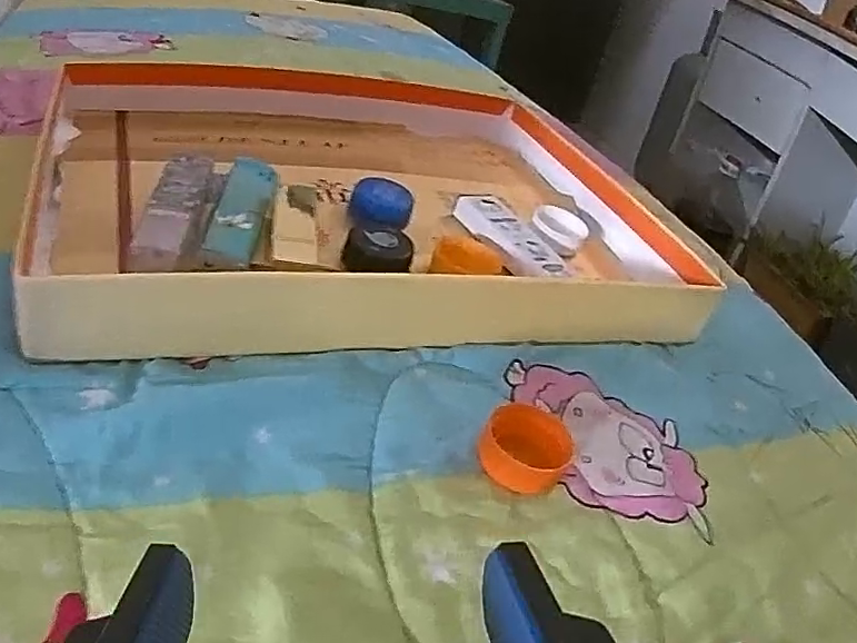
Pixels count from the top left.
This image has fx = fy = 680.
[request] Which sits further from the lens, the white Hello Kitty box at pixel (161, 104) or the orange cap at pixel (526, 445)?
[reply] white Hello Kitty box
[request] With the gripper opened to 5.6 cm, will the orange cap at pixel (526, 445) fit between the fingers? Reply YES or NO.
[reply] YES
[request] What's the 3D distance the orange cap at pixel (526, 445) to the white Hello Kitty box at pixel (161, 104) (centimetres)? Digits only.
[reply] 29.1
